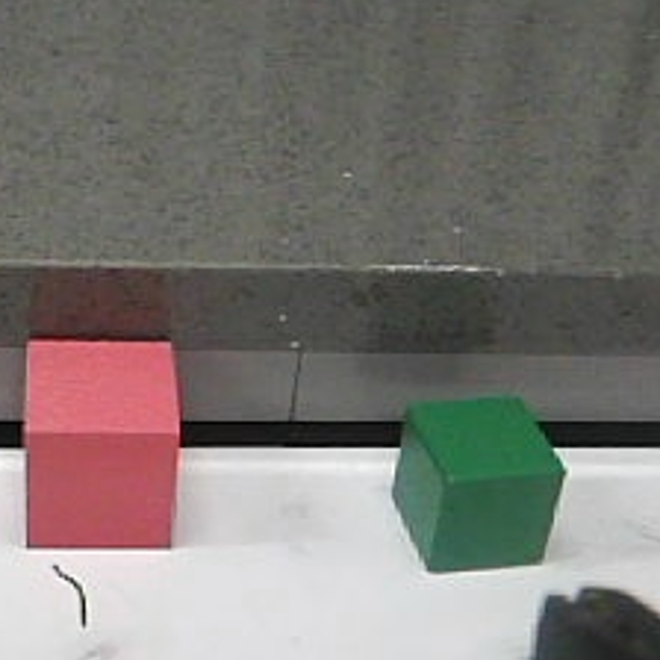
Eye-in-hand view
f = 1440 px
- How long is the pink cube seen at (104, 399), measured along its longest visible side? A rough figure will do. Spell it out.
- eight centimetres
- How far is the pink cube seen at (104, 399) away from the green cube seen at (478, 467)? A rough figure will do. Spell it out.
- fifteen centimetres
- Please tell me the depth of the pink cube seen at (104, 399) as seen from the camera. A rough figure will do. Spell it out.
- fifty-six centimetres
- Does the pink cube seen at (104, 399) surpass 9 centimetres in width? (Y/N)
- N
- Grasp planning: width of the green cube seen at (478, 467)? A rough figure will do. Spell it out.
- seven centimetres
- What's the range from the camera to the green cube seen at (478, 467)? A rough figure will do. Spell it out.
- fifty-five centimetres
